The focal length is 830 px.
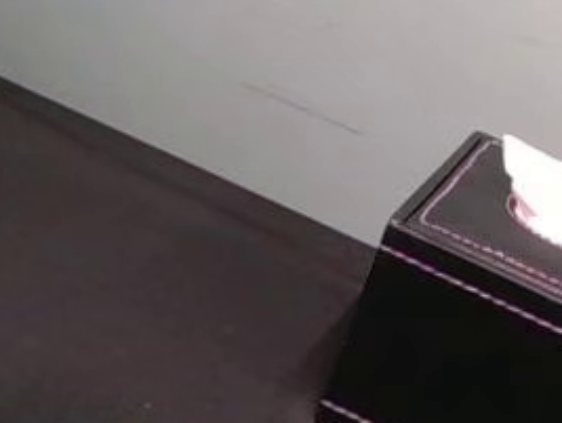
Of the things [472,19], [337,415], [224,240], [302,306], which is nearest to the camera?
[337,415]

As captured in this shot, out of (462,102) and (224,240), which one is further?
(462,102)

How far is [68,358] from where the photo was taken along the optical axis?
32.5 cm

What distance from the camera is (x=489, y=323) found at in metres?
0.276

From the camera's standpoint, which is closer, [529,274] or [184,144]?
[529,274]

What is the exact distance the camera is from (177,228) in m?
0.424

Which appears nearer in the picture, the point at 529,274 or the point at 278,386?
the point at 529,274

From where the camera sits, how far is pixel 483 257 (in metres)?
0.274

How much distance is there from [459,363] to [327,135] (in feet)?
1.506

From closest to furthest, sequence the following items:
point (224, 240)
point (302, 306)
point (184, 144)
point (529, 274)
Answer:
point (529, 274) < point (302, 306) < point (224, 240) < point (184, 144)

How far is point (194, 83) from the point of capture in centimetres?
77.1

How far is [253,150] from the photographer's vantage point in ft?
2.520

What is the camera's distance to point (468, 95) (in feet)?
2.167

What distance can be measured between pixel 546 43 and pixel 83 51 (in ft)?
1.424

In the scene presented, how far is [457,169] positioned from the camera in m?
0.335

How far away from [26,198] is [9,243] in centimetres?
3.9

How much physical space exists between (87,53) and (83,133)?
352 millimetres

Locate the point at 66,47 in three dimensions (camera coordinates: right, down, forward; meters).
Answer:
(-0.201, -0.156, 0.821)

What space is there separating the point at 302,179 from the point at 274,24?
139mm

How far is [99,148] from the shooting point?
474 millimetres

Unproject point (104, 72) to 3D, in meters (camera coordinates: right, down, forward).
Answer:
(-0.164, -0.131, 0.811)

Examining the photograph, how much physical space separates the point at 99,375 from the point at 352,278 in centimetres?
14.9

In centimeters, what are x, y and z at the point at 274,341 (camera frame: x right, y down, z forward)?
(-0.2, 5.7, 36.4)
